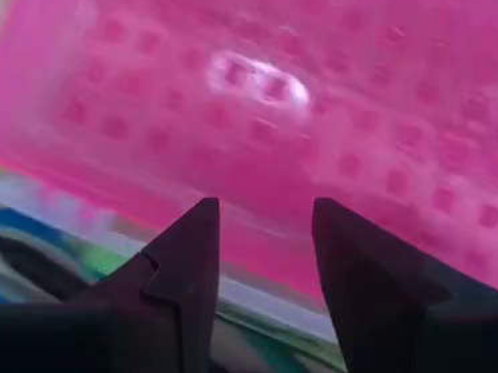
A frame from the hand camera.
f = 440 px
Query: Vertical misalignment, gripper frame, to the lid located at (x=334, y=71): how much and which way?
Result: Jog 22 millimetres up.
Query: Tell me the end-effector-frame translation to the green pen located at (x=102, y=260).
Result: Move the gripper 56 millimetres left, 41 millimetres down and 38 millimetres forward.
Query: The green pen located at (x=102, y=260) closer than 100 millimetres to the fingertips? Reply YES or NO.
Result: YES
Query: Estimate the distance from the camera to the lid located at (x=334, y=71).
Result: 169 millimetres or so.
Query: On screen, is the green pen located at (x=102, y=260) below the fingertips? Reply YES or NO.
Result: YES.
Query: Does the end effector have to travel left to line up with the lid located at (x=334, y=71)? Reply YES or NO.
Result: NO
